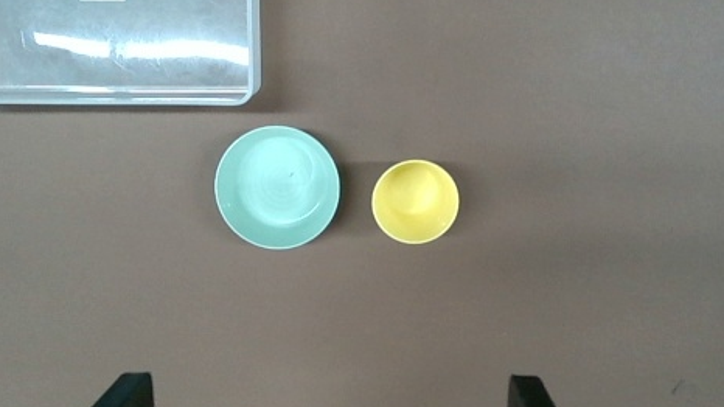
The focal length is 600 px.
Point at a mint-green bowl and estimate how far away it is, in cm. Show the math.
Pixel: (275, 177)
Edge pixels: (215, 187), (339, 187)
Span in the image = 339 - 215 = 124 px
Real span ≈ 12.2 cm
Distance = focal length × real span / span in the image = 600 × 12.2 / 124 = 59.0 cm
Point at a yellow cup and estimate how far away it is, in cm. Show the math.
Pixel: (417, 199)
Edge pixels: (372, 201), (459, 201)
Span in the image = 459 - 372 = 87 px
Real span ≈ 8.4 cm
Distance = focal length × real span / span in the image = 600 × 8.4 / 87 = 57.9 cm
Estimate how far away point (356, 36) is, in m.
0.599
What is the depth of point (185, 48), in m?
0.598
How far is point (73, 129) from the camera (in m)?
0.607
